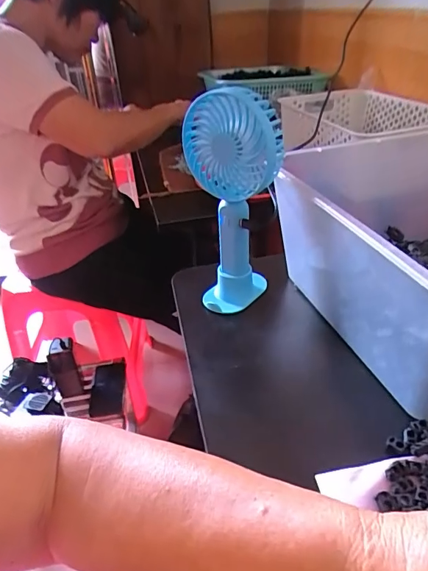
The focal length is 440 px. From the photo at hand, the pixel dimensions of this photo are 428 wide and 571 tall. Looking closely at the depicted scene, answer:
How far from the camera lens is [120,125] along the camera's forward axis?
0.867 meters

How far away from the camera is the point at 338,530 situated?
21.0cm

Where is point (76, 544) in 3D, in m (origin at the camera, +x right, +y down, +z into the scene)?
(-0.084, 0.160, 0.268)

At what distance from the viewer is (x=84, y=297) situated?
105.1 centimetres

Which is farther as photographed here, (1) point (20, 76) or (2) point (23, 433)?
(1) point (20, 76)

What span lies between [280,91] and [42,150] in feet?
1.784

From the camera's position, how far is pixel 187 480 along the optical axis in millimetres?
255

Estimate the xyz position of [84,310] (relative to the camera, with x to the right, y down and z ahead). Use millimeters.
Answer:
(-334, 63, 1120)

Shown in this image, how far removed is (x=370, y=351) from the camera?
1.251ft

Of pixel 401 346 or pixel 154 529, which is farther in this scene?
pixel 401 346

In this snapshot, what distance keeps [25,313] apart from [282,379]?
0.925 meters

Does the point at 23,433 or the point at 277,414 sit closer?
the point at 23,433

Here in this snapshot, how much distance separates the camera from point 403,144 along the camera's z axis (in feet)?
1.804

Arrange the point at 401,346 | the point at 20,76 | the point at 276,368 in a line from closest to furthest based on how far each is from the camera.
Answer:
the point at 401,346
the point at 276,368
the point at 20,76

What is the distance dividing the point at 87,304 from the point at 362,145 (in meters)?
0.760

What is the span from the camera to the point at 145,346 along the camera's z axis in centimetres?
154.9

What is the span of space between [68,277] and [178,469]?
854mm

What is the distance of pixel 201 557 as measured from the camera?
0.759ft

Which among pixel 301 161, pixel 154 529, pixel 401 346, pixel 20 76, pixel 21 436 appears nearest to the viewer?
pixel 154 529

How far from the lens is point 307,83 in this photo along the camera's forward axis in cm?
104.3

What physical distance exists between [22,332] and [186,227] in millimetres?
665

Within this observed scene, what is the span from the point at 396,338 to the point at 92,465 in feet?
0.777

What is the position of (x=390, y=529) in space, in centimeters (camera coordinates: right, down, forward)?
(8.2, 11.4, 20.3)
